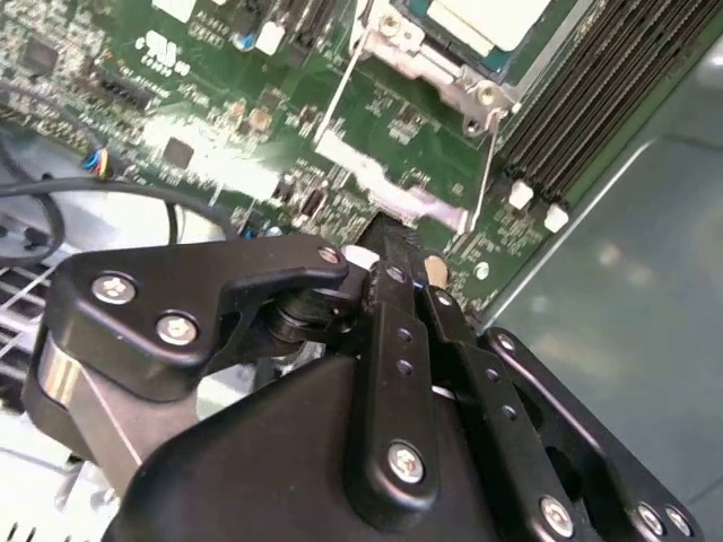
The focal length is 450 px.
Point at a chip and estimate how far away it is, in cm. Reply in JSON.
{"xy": [179, 153], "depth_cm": 18.9}
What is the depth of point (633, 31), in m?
0.17
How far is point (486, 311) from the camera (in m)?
0.23
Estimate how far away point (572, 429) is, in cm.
10.2
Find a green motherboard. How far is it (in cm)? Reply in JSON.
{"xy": [217, 123], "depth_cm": 18.5}
